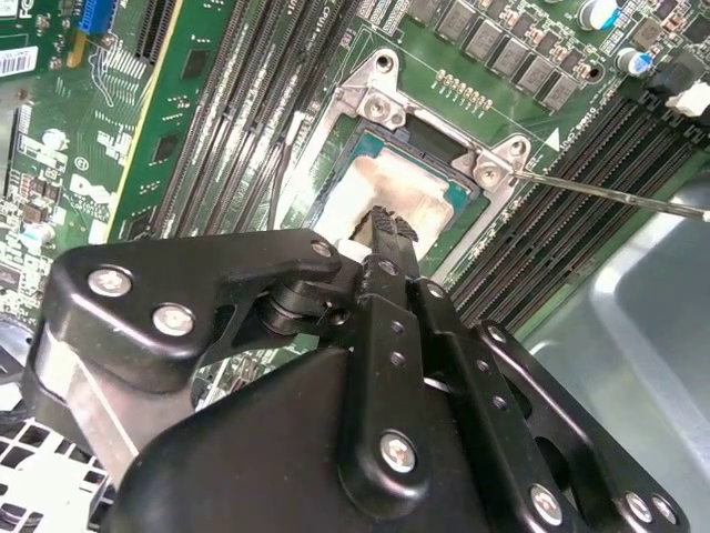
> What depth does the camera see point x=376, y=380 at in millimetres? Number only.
73
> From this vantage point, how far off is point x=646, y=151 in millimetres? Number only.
154
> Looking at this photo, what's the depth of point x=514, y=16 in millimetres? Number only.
135
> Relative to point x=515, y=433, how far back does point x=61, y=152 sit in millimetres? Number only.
87
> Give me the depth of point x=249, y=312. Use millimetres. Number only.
108
